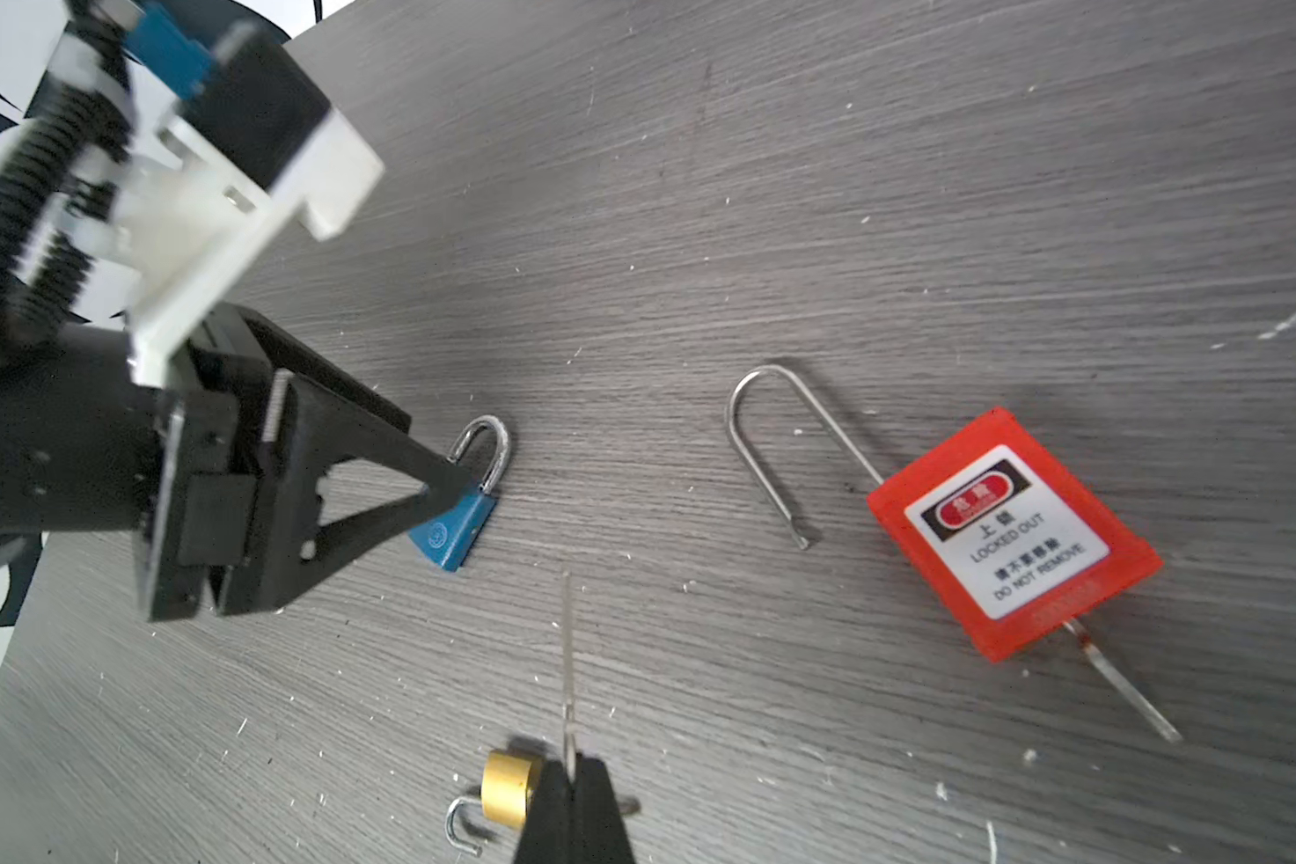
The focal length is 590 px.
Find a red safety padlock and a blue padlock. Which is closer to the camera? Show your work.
Red safety padlock: at (1018, 545), depth ≈ 13.5 cm
Blue padlock: at (443, 538), depth ≈ 24.8 cm
Depths: 13.5 < 24.8
Answer: red safety padlock
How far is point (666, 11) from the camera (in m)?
0.29
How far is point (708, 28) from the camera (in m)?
0.27
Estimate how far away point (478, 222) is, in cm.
32.2
